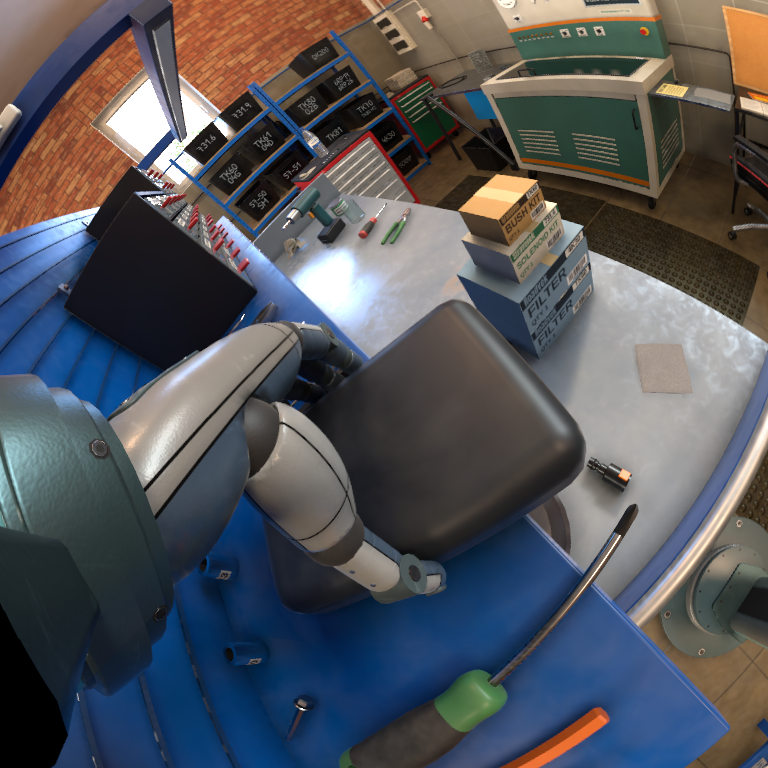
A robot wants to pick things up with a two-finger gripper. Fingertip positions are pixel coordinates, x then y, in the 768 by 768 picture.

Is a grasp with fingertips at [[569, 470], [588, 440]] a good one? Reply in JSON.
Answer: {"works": false, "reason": "misses"}

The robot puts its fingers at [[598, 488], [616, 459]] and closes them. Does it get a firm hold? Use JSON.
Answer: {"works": true}

